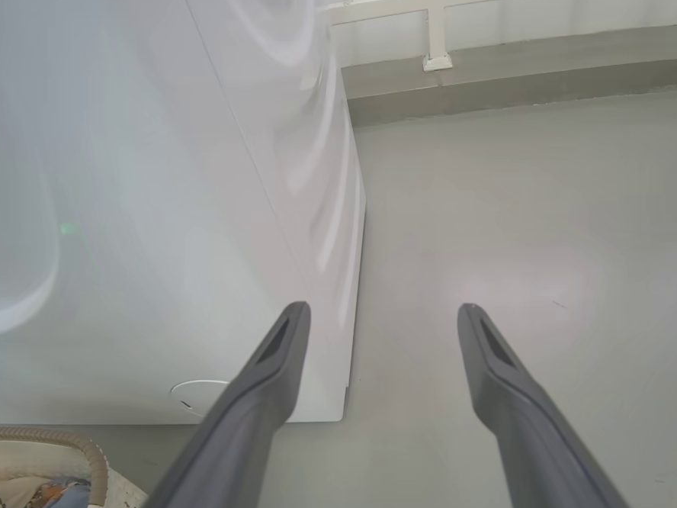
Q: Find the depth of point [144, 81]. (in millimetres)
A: 170 millimeters
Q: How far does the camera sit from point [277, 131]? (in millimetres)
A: 295 millimeters
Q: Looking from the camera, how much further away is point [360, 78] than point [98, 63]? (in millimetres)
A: 894 millimeters
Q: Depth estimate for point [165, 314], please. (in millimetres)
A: 285 millimeters
